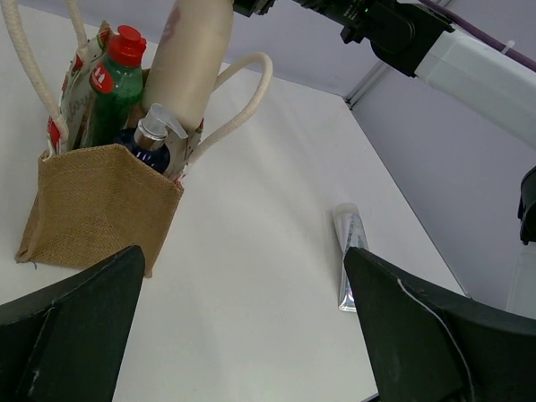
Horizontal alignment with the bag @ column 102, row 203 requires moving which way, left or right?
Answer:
left
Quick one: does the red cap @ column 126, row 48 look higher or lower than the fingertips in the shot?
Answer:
Higher
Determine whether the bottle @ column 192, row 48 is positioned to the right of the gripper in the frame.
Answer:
No
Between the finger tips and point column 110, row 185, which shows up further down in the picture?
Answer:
The finger tips
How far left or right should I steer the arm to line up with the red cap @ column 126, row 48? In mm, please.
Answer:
left 109
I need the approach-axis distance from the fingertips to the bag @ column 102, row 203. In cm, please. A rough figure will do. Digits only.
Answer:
14
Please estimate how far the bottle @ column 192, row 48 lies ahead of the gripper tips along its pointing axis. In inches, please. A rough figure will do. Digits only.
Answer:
10
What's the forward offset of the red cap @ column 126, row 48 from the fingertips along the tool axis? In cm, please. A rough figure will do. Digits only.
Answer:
22
